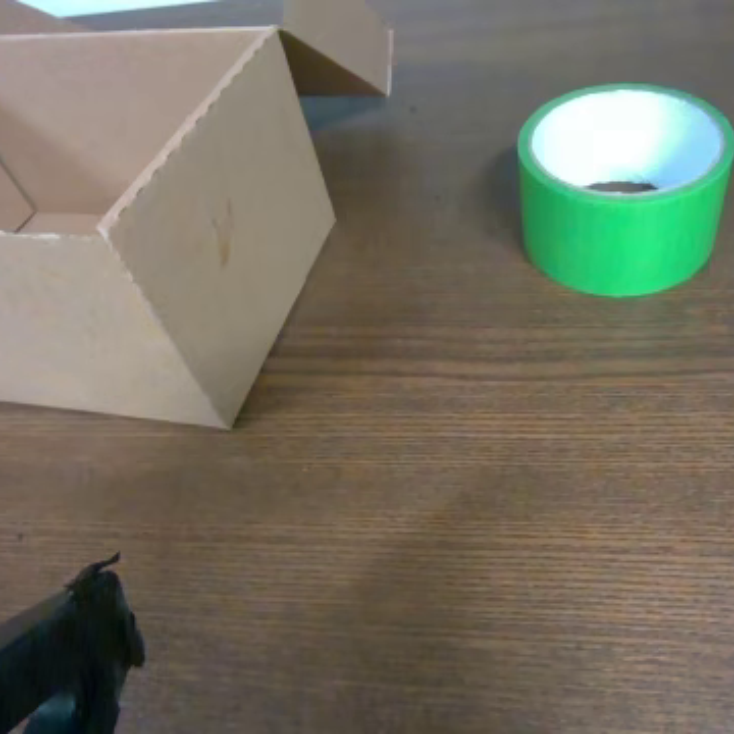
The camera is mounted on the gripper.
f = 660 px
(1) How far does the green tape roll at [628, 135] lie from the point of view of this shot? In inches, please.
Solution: 12.5 in
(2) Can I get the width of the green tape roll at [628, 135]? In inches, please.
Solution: 3.2 in
